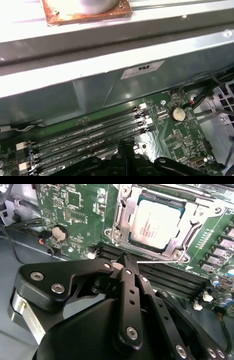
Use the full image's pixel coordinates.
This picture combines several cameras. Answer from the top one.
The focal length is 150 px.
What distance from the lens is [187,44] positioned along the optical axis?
0.063 metres

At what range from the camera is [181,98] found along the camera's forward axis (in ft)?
0.748

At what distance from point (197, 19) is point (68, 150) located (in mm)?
179

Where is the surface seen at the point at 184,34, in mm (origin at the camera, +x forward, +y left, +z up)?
(64, -30, 24)

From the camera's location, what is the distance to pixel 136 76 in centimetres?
11.1

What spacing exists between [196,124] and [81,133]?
17.0 cm

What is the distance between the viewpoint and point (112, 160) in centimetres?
9.3

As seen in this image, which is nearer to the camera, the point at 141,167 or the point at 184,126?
the point at 141,167

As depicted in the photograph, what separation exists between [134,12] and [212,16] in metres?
0.247

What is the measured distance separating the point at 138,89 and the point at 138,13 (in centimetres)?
19.8

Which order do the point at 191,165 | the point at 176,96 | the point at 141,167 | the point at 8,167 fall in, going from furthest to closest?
the point at 176,96, the point at 191,165, the point at 8,167, the point at 141,167

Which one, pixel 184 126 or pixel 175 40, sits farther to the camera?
pixel 184 126

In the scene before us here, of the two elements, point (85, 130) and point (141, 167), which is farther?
point (85, 130)

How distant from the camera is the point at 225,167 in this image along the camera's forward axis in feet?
0.617

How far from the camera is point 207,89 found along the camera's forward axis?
24.8 cm

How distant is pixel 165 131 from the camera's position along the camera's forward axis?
20.6cm

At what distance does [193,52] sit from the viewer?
6.4cm

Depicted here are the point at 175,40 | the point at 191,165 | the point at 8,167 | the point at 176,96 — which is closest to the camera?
the point at 175,40

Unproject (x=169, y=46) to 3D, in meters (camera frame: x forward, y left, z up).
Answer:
(0.061, -0.023, 0.019)

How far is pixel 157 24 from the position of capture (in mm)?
61

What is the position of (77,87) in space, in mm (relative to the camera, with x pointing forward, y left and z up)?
(95, 26, 2)

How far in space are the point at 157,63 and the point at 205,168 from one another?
0.601 ft

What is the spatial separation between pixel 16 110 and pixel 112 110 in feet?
0.388
